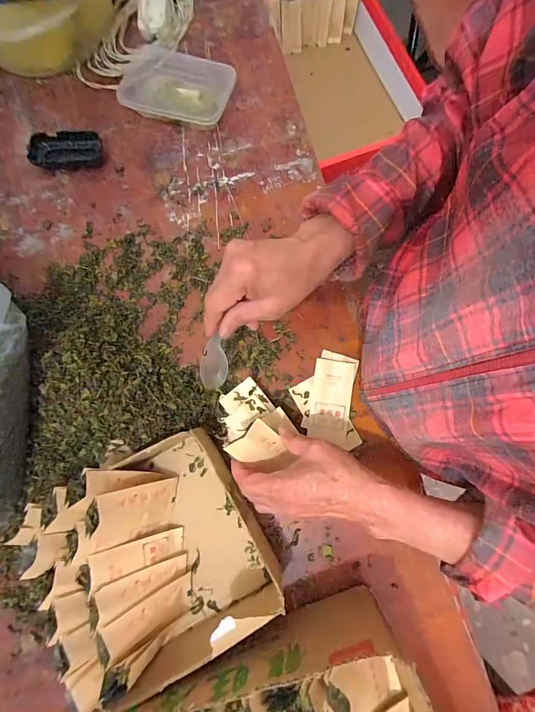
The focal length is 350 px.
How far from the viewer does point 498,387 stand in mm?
238

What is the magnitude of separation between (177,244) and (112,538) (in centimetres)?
39.6

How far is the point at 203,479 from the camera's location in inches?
17.77

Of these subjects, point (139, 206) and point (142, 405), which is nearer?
point (142, 405)

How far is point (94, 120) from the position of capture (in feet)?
1.828

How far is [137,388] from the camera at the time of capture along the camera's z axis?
1.451ft

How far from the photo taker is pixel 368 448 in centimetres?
46.4

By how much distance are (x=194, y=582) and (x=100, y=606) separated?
0.375 ft

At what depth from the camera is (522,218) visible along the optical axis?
0.693ft

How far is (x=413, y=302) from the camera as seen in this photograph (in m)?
0.309

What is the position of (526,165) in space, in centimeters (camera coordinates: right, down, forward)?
(14.7, -10.8, 19.8)

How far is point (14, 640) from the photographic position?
1.407 ft

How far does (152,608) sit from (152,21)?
0.843m

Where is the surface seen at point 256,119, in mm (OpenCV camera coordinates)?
(-18, -379, 558)

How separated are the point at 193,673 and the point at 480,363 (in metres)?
0.407

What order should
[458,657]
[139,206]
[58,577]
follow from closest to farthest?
[58,577]
[458,657]
[139,206]

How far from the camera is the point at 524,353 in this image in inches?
8.37

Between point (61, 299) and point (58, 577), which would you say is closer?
point (58, 577)

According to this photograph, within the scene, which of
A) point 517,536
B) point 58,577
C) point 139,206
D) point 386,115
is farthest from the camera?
point 386,115

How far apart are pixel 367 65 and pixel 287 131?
2.245 ft

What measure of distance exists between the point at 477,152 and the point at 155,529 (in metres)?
0.489

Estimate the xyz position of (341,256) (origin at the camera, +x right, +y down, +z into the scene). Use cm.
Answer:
(7.0, -9.5, 32.9)

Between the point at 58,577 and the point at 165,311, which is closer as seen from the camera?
the point at 58,577
